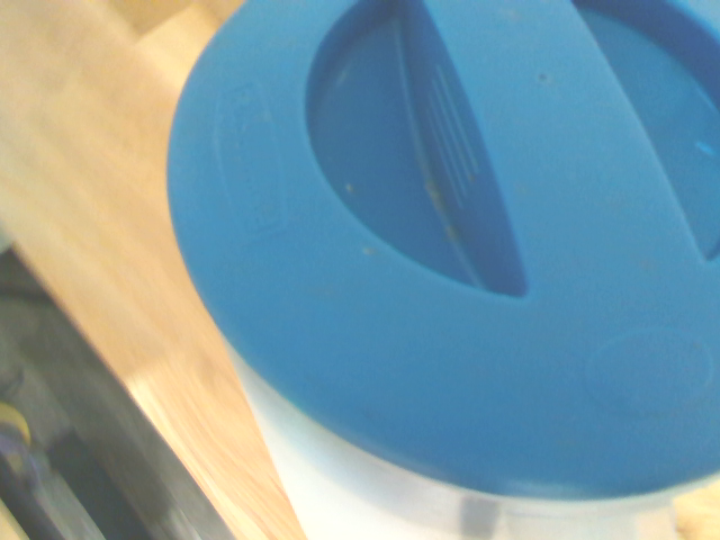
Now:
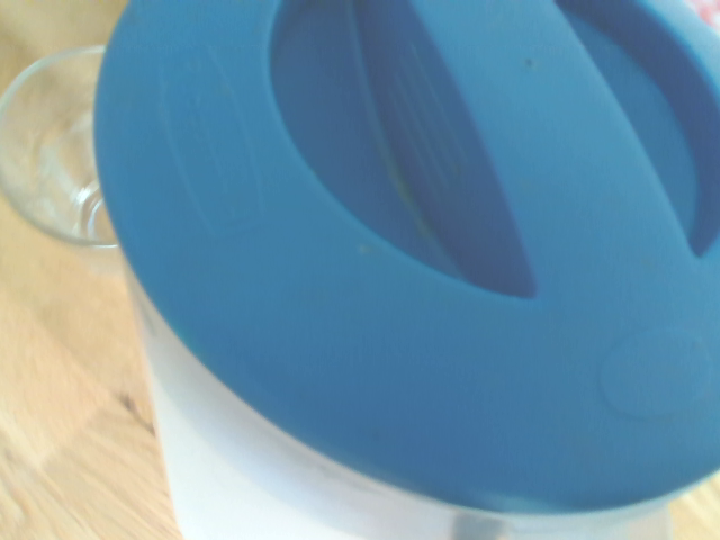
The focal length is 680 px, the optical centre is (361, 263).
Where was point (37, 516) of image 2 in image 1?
out of view
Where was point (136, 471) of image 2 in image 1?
out of view
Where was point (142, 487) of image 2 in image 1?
out of view
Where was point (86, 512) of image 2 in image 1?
out of view
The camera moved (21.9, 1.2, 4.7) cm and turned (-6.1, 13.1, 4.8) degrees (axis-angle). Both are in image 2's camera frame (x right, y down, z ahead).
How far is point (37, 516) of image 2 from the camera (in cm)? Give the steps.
Same point in image 1: out of view, so can't triangulate
Estimated depth ≈ 36.3 cm
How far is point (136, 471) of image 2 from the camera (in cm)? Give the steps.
Same point in image 1: out of view, so can't triangulate
Estimated depth ≈ 36.8 cm
